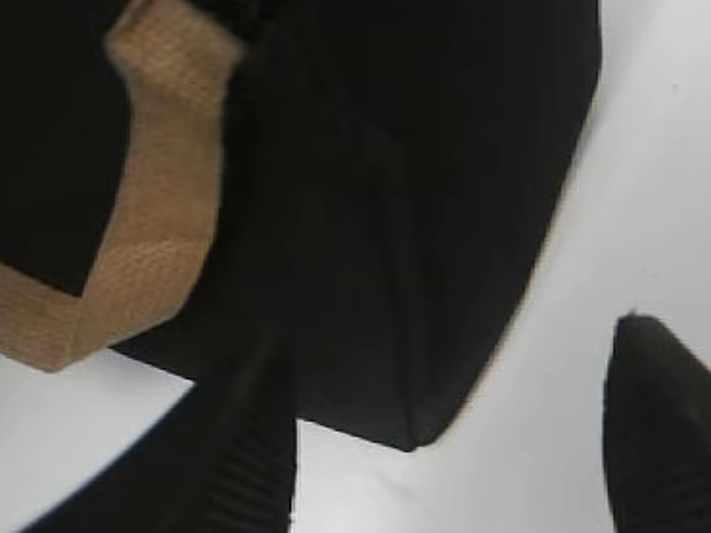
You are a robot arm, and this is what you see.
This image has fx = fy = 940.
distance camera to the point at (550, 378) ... 32.5 cm
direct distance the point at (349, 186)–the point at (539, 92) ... 9.7 cm
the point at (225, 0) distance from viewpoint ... 17.0 cm
